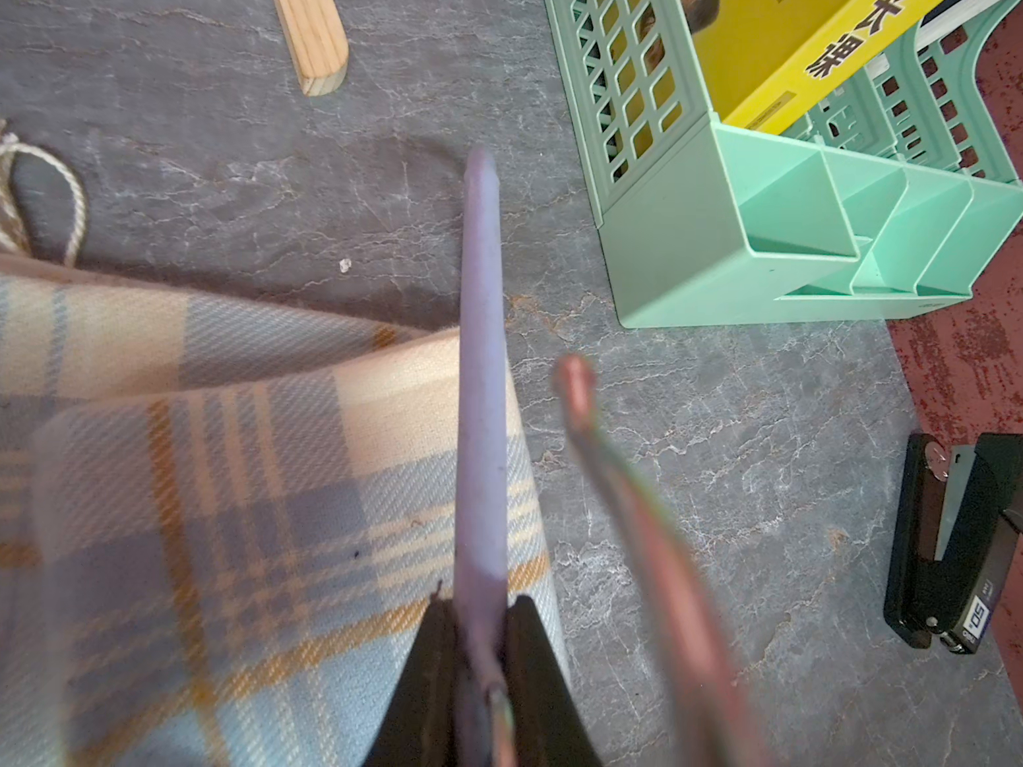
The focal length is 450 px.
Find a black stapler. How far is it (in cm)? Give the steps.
Position in the image: (962, 545)
Edge pixels: (948, 649), (981, 434)
Size in the image = sqrt((981 - 948)**2 + (649 - 434)**2) = 218 px
Actual size ~ 14.1 cm
Distance = focal length * actual size / size in the image = 450 * 14.1 / 218 = 29.1 cm
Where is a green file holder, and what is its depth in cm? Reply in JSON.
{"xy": [709, 249], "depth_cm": 21.2}
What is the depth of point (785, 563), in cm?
27.3
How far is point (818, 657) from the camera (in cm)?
26.3
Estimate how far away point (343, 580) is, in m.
0.151
